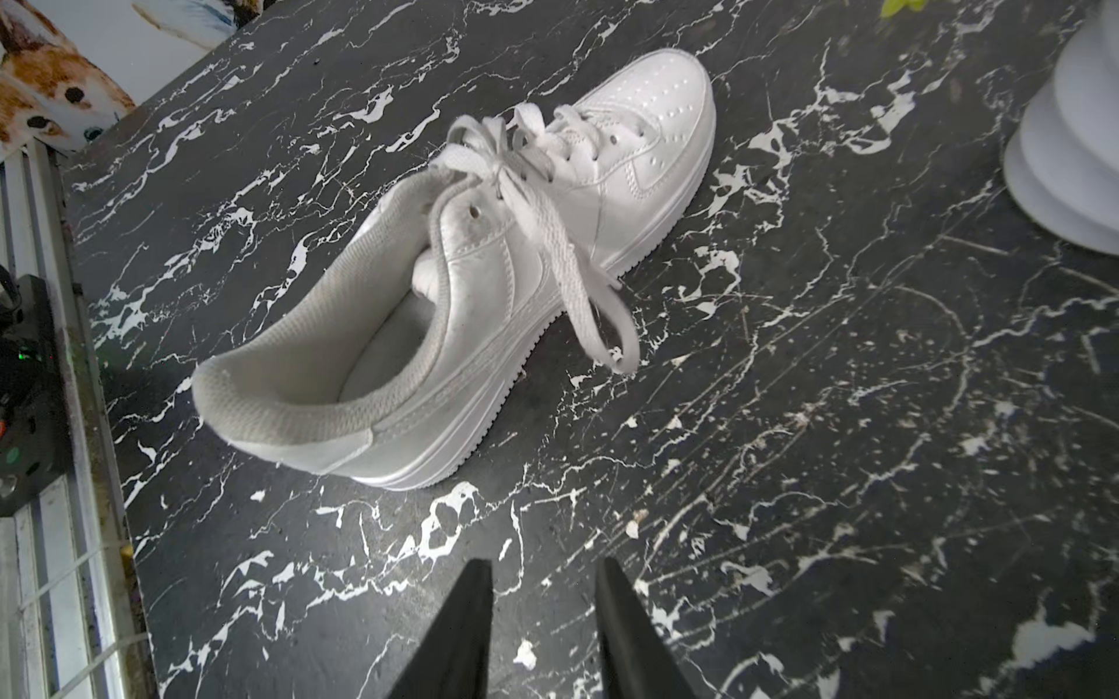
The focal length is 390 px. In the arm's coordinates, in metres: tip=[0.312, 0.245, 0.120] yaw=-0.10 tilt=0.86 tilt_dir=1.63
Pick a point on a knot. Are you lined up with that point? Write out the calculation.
Knot: at (498, 161)
Spot straight below the gripper: (584, 551)
Error right in the image ≈ -0.019 m
Error up in the image ≈ 0.128 m
Image right, in the arm's axes = (cos(yaw), sin(yaw)) = (cos(-0.10), sin(-0.10)) = (0.995, -0.100)
Image up, in the arm's axes = (-sin(yaw), cos(yaw)) = (0.100, 0.995)
Move = error right × image right + error up × image up = -0.019 × (0.995, -0.100) + 0.128 × (0.100, 0.995) = (-0.006, 0.129) m
Goal = tip + move = (0.312, 0.245) + (-0.006, 0.129) = (0.306, 0.374) m
Distance to move = √((-0.006)² + 0.129²) = 0.129 m
Lined up (within 0.02 m)? 0.129 ≥ 0.02, so no
